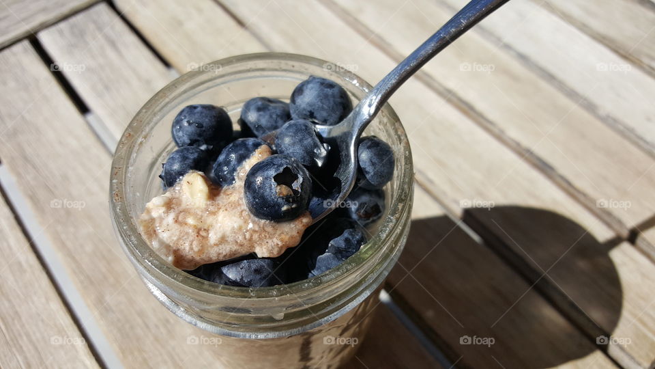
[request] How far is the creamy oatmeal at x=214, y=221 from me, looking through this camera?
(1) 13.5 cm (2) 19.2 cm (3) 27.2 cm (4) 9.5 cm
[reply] (2)
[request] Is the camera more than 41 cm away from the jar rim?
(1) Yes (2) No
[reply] (2)
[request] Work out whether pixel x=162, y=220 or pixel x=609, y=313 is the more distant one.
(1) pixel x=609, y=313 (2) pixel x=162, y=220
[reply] (1)
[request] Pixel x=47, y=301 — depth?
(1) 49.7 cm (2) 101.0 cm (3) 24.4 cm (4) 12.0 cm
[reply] (3)
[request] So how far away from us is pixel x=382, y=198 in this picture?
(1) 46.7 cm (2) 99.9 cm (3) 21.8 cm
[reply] (3)
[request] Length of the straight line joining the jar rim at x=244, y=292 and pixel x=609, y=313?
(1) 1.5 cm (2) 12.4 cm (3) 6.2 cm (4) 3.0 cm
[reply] (2)
